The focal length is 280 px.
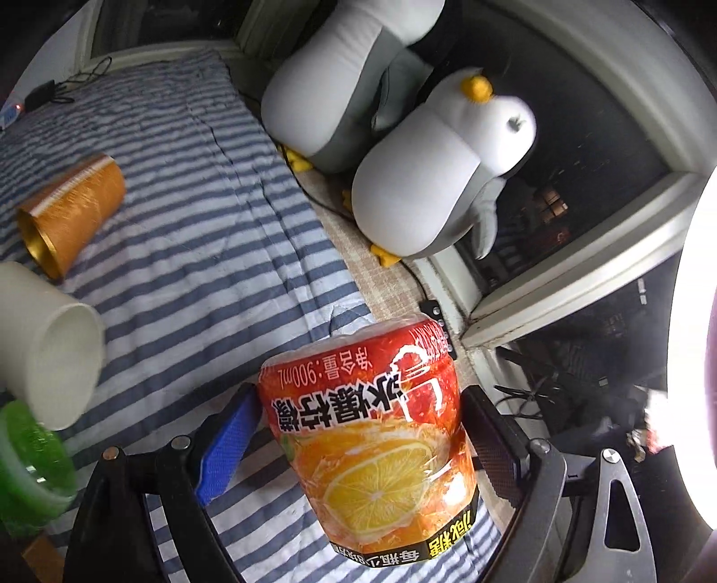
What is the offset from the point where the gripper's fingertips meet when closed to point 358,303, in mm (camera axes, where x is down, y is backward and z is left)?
(-42, -114, 3)

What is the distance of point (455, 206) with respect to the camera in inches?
9.03

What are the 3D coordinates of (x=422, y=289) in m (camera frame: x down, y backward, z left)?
(-0.024, -0.310, -0.071)

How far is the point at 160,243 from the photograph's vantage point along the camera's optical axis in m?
0.174

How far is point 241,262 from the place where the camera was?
0.207 meters

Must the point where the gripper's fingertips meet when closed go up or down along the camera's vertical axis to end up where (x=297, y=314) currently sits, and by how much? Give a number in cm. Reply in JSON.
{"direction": "up", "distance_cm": 3.4}

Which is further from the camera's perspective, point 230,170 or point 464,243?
point 464,243

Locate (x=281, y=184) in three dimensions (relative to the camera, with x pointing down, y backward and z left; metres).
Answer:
(-0.128, -0.253, 0.080)

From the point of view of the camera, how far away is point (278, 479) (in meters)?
0.155

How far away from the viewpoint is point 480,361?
311 millimetres

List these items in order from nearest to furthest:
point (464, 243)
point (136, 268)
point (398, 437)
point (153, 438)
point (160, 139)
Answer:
point (398, 437), point (153, 438), point (136, 268), point (160, 139), point (464, 243)

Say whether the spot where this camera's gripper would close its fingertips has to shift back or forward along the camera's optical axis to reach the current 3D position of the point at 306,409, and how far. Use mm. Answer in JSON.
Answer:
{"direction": "back", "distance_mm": 39}

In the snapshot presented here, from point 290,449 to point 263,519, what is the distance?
10.6 cm

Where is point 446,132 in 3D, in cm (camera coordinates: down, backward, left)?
(-15.3, -19.4, -7.5)

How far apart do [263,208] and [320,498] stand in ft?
0.775

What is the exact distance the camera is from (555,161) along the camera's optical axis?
217mm

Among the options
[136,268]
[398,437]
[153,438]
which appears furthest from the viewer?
[136,268]

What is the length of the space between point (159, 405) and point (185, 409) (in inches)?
0.70

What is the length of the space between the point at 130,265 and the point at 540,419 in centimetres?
47.1

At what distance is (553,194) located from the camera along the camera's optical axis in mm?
236

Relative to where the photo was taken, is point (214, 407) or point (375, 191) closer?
point (214, 407)

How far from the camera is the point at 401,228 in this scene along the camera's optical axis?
0.266 m

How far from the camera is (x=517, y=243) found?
292 millimetres

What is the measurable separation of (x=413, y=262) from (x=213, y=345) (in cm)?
23.5

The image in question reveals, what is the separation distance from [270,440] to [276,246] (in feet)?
0.511

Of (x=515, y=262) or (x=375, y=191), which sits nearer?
(x=375, y=191)

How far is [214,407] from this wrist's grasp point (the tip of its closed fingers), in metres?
0.100
